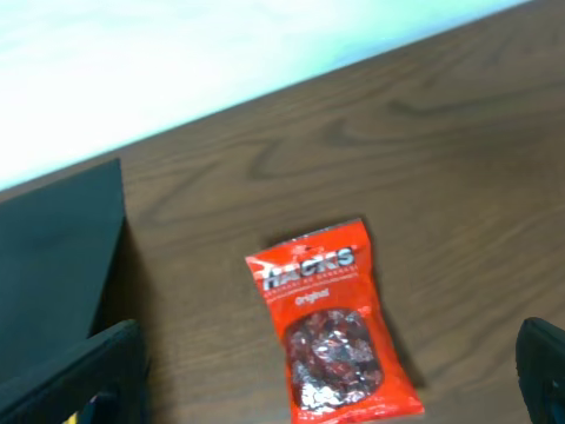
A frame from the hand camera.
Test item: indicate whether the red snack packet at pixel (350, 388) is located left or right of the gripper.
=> From what I can see, right.
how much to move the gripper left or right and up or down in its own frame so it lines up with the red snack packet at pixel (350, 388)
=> Move 0.019 m to the right and 0.185 m down.
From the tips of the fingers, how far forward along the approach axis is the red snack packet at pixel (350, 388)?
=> Estimated 0.147 m.
